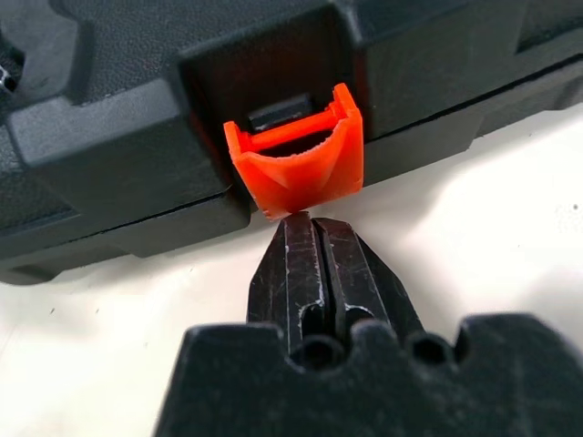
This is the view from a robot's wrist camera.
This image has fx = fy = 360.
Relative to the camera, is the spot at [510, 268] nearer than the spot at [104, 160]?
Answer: No
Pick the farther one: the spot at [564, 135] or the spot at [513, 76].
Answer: The spot at [564, 135]
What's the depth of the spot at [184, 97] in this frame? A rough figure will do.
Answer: Approximately 3in
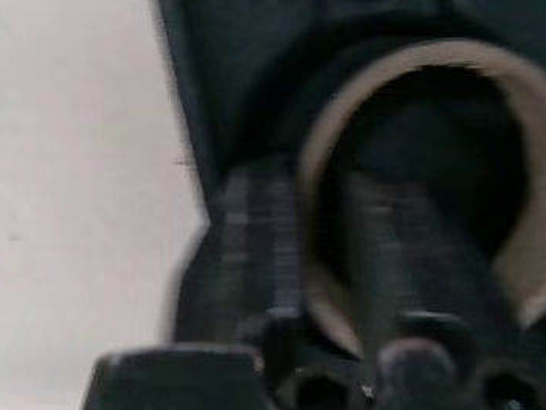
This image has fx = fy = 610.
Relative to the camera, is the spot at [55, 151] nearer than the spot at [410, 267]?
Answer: No
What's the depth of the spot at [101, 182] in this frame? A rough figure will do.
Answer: Approximately 5in
